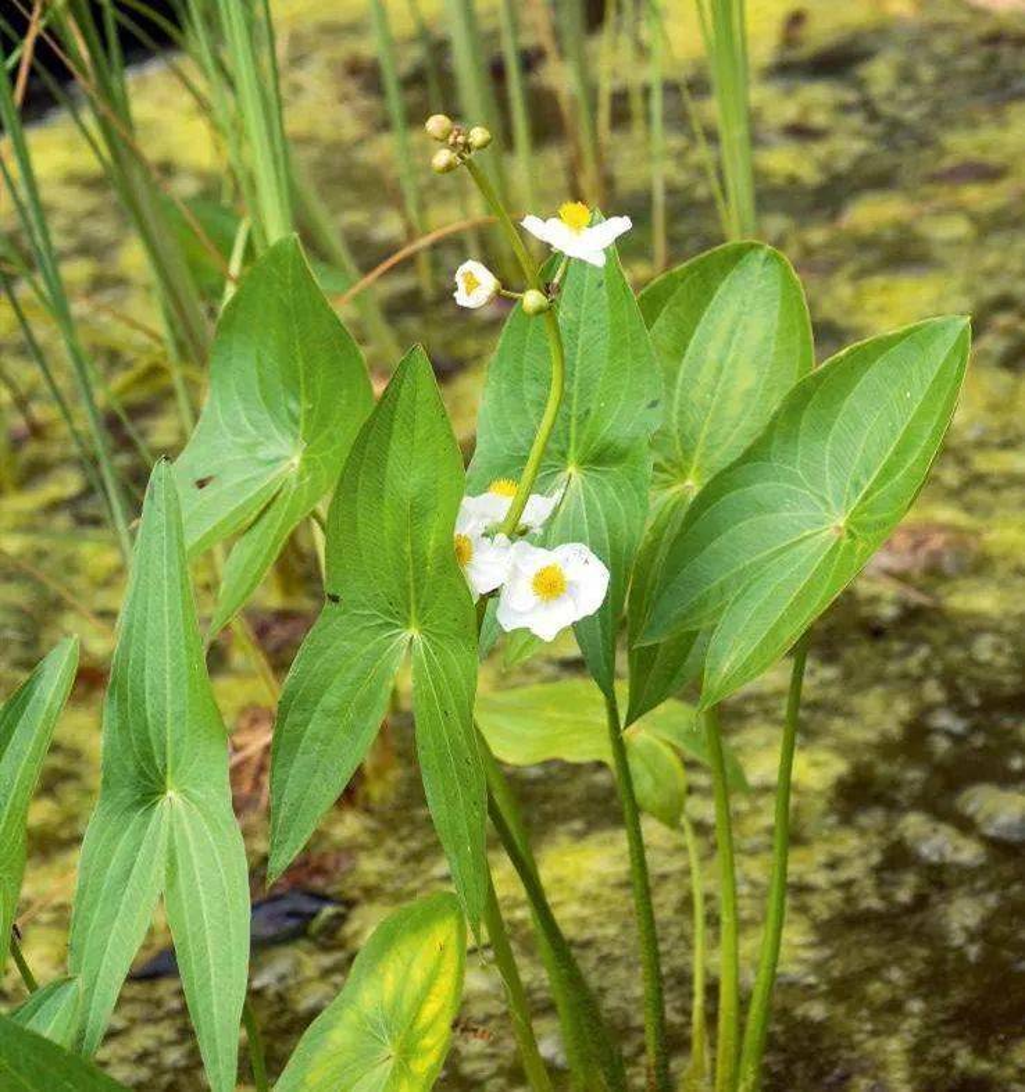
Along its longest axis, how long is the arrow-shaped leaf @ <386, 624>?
19.4 cm
